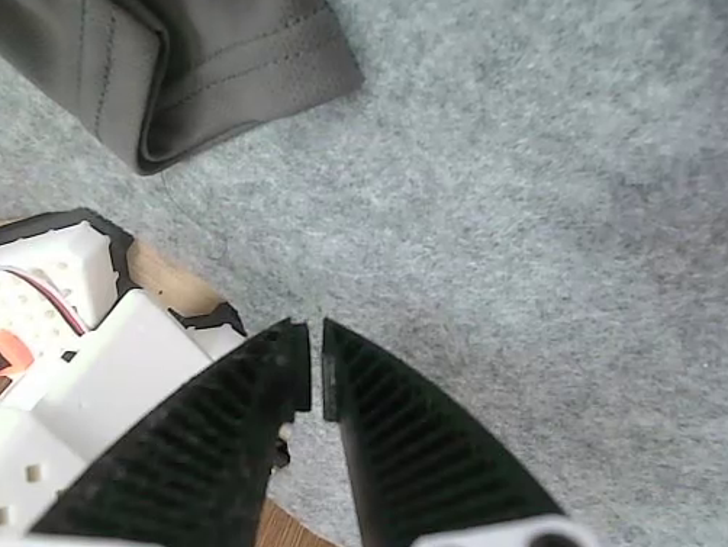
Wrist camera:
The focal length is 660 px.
(1) Please report the distance between the lens and the olive sleeve at (174, 44). Use cm. Format: JSON
Solution: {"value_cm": 15.3}
(2) Let me know how far beyond the spot at pixel (158, 95) the spot at pixel (593, 401) sits along the viewing direction. Use cm. Format: JSON
Solution: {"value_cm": 3.2}
(3) Say whether the spot at pixel (677, 157) is located less than 10 centimetres from the camera that shot this. Format: JSON
Solution: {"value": false}
(4) how far away is the spot at pixel (399, 121) from the camera in this shot
Use cm. Format: JSON
Solution: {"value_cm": 15.3}
(5) How far does the spot at pixel (715, 25) lie from the point of view of this shot (cm)? Format: JSON
Solution: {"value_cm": 12.5}
(6) Estimate depth: the spot at pixel (283, 222). Use cm. Format: JSON
Solution: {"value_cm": 18.0}
